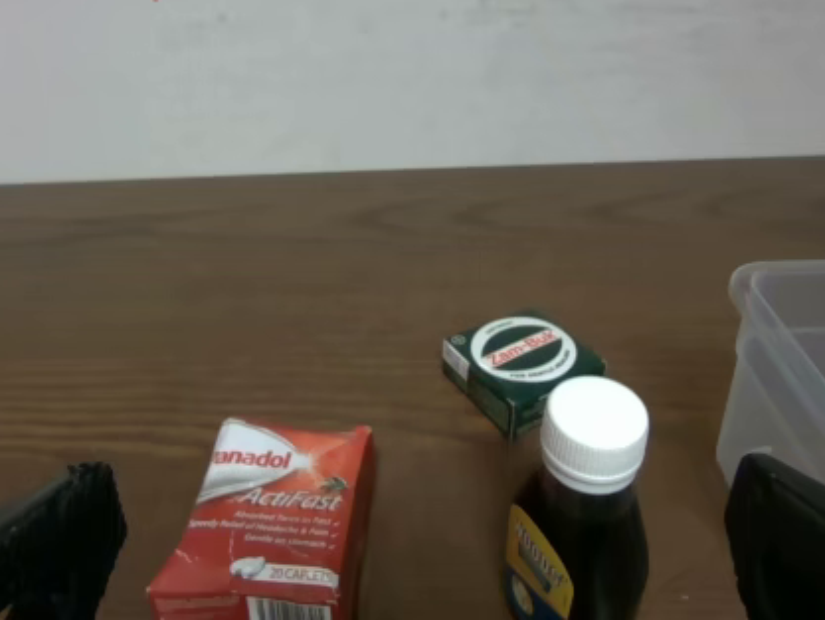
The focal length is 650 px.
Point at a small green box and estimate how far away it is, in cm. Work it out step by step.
Position in the image: (511, 359)
Endpoints: (475, 405), (555, 325)
Span in pixels = √((555 - 475)² + (405 - 325)²) = 113 px
Real span ≈ 6.3 cm
Distance = focal length × real span / span in pixels = 650 × 6.3 / 113 = 36.2 cm
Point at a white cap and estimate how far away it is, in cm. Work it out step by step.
Position in the image: (594, 430)
Endpoints: (595, 377), (595, 494)
Span in pixels = 494 - 377 = 117 px
Real span ≈ 3.4 cm
Distance = focal length × real span / span in pixels = 650 × 3.4 / 117 = 18.9 cm
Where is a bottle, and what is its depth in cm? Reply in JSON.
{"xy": [576, 557], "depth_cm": 19.8}
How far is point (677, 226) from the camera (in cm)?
50.9
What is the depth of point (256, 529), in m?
0.24
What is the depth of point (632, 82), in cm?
57.9
